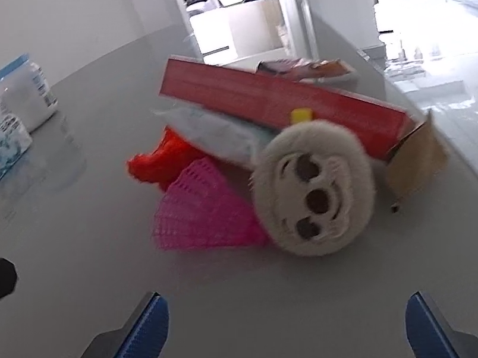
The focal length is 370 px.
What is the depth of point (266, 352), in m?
0.18
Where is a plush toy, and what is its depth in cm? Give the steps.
Pixel: (313, 179)
Edges: (302, 122), (324, 254)
Size in pixels = √((324 − 302)² + (254 − 122)²) = 134 px
Physical size ≈ 7.3 cm
Depth = focal length × physical size / size in pixels = 370 × 7.3 / 134 = 20.2 cm
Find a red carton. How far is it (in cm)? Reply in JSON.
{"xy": [263, 99], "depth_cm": 25.2}
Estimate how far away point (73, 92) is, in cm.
77.9
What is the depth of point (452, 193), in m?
0.23
